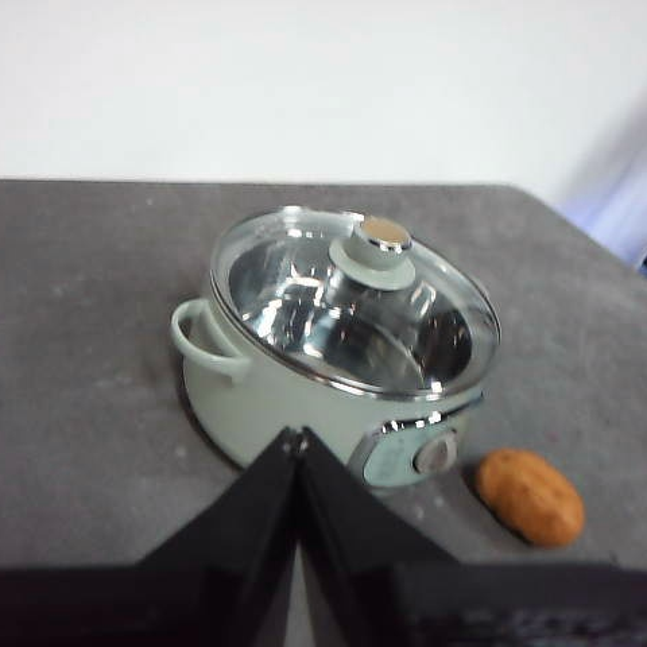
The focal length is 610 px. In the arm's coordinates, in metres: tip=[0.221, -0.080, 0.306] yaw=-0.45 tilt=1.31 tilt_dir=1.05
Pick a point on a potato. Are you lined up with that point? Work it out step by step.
Potato: at (530, 495)
Where the gripper would land if lowered straight down: below the image
Error right in the image: about 0.255 m
Error up in the image: about 0.226 m
Image right, in the arm's axes = (cos(yaw), sin(yaw)) = (cos(-0.45), sin(-0.45)) = (0.900, -0.435)
Image up, in the arm's axes = (-sin(yaw), cos(yaw)) = (0.435, 0.900)
Move = error right * image right + error up * image up = 0.255 * (0.900, -0.435) + 0.226 * (0.435, 0.900) = (0.328, 0.092) m
Target = tip + move = (0.221, -0.080) + (0.328, 0.092) = (0.549, 0.012) m
Distance to move = sqrt(0.328^2 + 0.092^2) = 0.341 m
Lined up (within 0.02 m)? 0.341 >= 0.02, so no
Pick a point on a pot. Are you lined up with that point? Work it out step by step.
Pot: at (332, 326)
Where the gripper would land if lowered straight down: below the image
Error right in the image: about 0.092 m
Error up in the image: about 0.377 m
Image right, in the arm's axes = (cos(yaw), sin(yaw)) = (cos(-0.45), sin(-0.45)) = (0.900, -0.435)
Image up, in the arm's axes = (-sin(yaw), cos(yaw)) = (0.435, 0.900)
Move = error right * image right + error up * image up = 0.092 * (0.900, -0.435) + 0.377 * (0.435, 0.900) = (0.247, 0.299) m
Target = tip + move = (0.221, -0.080) + (0.247, 0.299) = (0.468, 0.219) m
Distance to move = sqrt(0.247^2 + 0.299^2) = 0.388 m
Lined up (within 0.02 m)? 0.388 >= 0.02, so no
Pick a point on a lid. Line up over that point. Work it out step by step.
Lid: at (334, 290)
Where the gripper would land if lowered straight down: below the image
Error right in the image: about 0.074 m
Error up in the image: about 0.334 m
Image right, in the arm's axes = (cos(yaw), sin(yaw)) = (cos(-0.45), sin(-0.45)) = (0.900, -0.435)
Image up, in the arm's axes = (-sin(yaw), cos(yaw)) = (0.435, 0.900)
Move = error right * image right + error up * image up = 0.074 * (0.900, -0.435) + 0.334 * (0.435, 0.900) = (0.212, 0.268) m
Target = tip + move = (0.221, -0.080) + (0.212, 0.268) = (0.433, 0.188) m
Distance to move = sqrt(0.212^2 + 0.268^2) = 0.342 m
Lined up before the move (within 0.02 m)? 0.342 >= 0.02, so no
